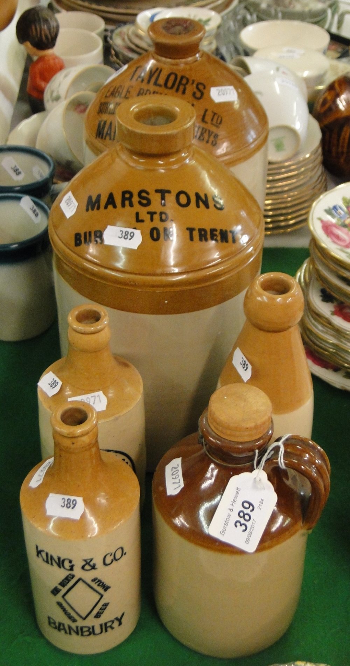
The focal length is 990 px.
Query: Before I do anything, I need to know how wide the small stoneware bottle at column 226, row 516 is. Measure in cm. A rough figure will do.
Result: 13 cm
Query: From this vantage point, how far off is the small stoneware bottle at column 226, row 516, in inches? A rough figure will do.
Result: 32 in
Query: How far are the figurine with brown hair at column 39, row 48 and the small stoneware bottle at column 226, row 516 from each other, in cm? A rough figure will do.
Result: 83 cm
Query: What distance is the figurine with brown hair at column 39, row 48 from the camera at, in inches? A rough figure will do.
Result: 54 in
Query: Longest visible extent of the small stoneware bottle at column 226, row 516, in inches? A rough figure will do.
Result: 9 in
